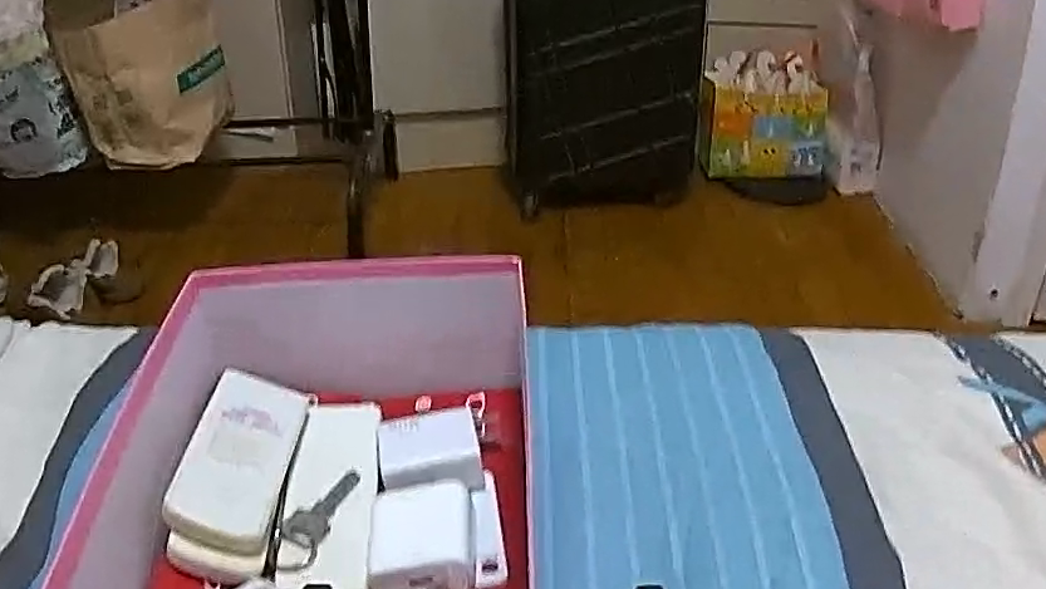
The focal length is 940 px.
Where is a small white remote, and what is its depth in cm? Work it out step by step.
Location: (221, 499)
Edge pixels: (187, 446), (285, 479)
Apparent size = √((285 − 187)² + (479 − 446)²) = 103 px
True size ≈ 5.7 cm
Distance from the camera = focal length × true size / apparent size = 940 × 5.7 / 103 = 52.0 cm
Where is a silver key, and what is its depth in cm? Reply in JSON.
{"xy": [305, 526], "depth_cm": 49.5}
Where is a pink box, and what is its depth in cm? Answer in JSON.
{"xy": [368, 329], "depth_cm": 58.4}
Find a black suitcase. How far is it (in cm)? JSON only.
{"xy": [604, 23], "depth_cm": 157.4}
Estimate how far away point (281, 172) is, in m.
1.953
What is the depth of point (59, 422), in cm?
61.7
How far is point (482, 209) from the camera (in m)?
1.819
